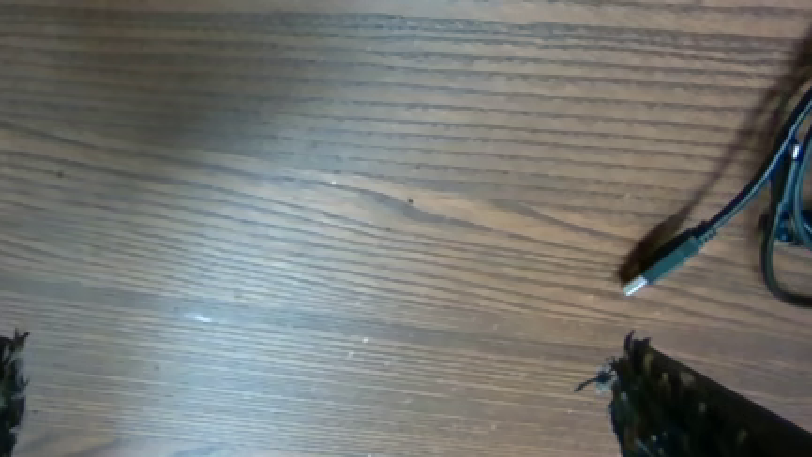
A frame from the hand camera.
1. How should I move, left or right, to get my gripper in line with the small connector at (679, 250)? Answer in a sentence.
The small connector at (679, 250) lies to the gripper's right.
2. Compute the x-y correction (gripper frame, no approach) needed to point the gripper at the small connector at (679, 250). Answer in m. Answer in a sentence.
To line the gripper up with the small connector at (679, 250) in its own frame, it should move 0.168 m right and 0.092 m down.
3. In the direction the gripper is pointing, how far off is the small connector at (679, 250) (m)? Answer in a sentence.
The small connector at (679, 250) lies ahead of the gripper tips, along the gripper axis, by 0.168 m.
